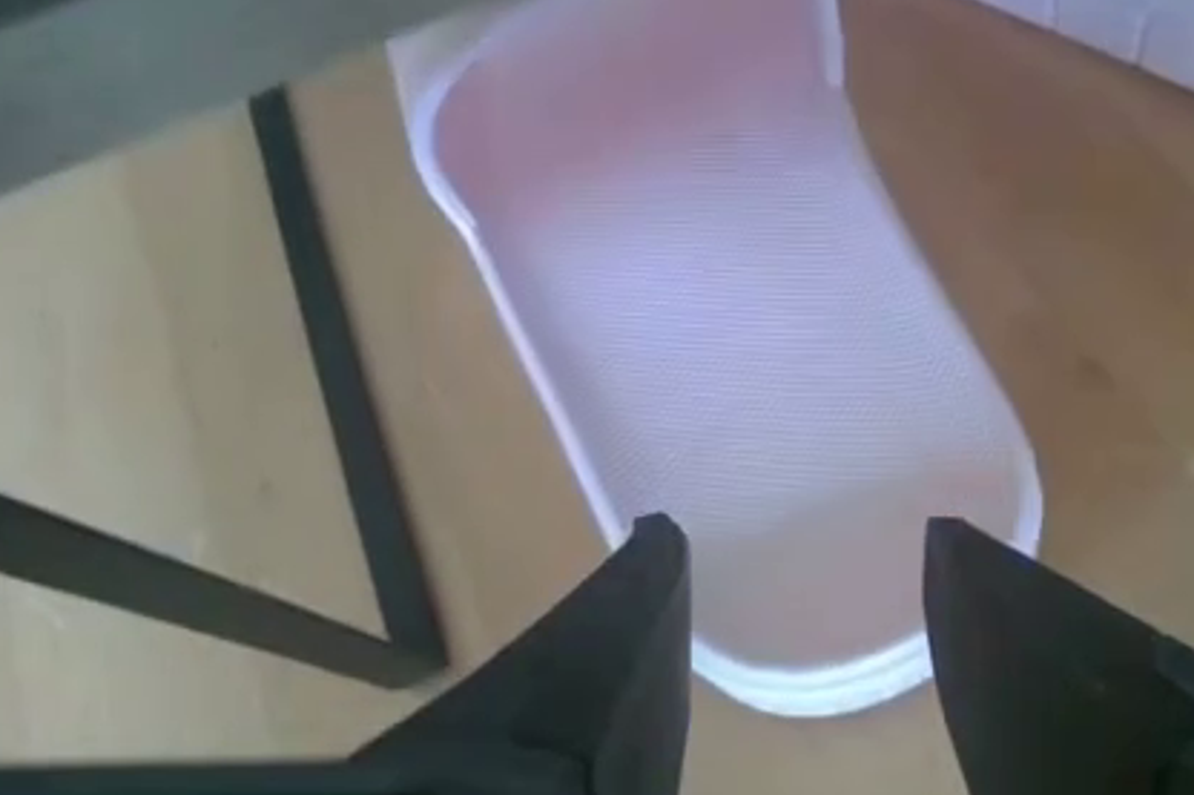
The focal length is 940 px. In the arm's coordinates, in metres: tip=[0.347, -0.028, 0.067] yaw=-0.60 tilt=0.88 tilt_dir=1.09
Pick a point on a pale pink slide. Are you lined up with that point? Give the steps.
Pale pink slide: at (767, 386)
Where the gripper would land if lowered vertically: (852, 695)
Gap right in the picture ≈ -0.014 m
Gap up in the picture ≈ 0.062 m
Picture right, in the arm's axes = (cos(yaw), sin(yaw)) = (cos(-0.60), sin(-0.60)) = (0.825, -0.565)
Picture up, in the arm's axes = (-sin(yaw), cos(yaw)) = (0.565, 0.825)
Move = gap right × picture right + gap up × picture up = -0.014 × (0.825, -0.565) + 0.062 × (0.565, 0.825) = (0.023, 0.059) m
Goal = tip + move = (0.347, -0.028) + (0.023, 0.059) = (0.370, 0.031) m
Length of the move = √(0.023² + 0.059²) = 0.063 m
Lined up (within 0.02 m)? 0.063 ≥ 0.02, so no
